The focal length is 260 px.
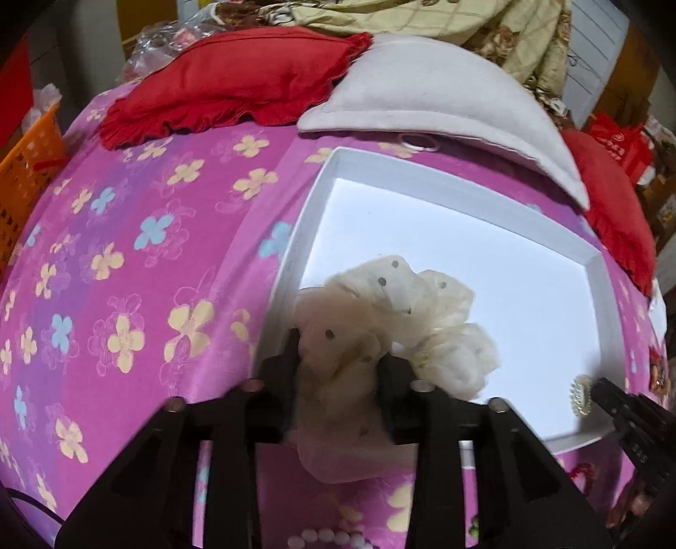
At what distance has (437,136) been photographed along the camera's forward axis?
282 mm

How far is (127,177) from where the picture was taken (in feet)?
0.68

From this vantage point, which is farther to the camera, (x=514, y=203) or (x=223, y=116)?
(x=223, y=116)

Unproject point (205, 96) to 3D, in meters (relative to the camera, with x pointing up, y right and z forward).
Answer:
(0.221, -0.158, 0.233)

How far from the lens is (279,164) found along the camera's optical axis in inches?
8.70

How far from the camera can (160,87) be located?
8.82 inches

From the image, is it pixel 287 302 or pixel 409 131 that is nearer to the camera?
pixel 287 302

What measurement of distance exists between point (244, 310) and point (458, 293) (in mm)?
128

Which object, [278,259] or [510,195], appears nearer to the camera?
[278,259]

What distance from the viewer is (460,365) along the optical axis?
0.371ft

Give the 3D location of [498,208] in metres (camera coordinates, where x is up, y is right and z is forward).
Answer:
(0.064, 0.154, 0.203)

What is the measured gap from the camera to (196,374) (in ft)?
0.43

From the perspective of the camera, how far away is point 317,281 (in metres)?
0.17

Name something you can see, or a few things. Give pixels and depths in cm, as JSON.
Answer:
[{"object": "shallow white tray", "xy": [423, 178], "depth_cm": 20.2}, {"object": "cream dotted scrunchie", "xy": [393, 321], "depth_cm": 12.7}]

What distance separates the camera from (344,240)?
18.9cm

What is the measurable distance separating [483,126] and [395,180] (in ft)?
0.47

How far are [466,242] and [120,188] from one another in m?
0.35

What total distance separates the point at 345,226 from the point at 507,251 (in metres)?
0.15
